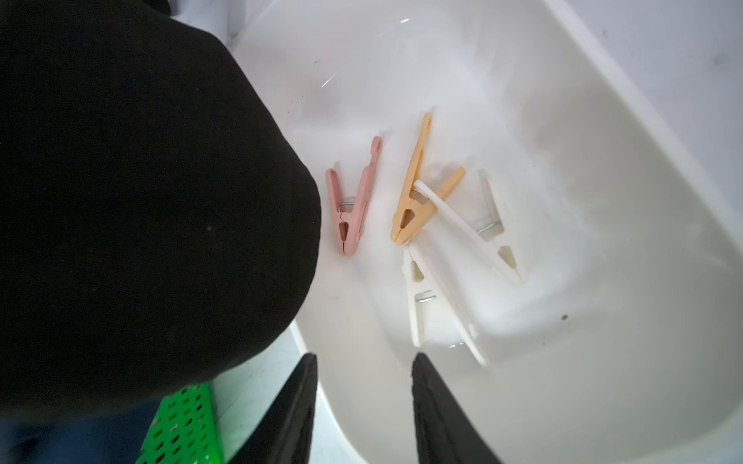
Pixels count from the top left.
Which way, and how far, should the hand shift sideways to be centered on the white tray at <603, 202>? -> right 11.4 centimetres
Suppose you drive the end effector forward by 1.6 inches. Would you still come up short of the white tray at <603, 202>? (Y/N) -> Y
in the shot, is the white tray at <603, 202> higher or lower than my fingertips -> higher
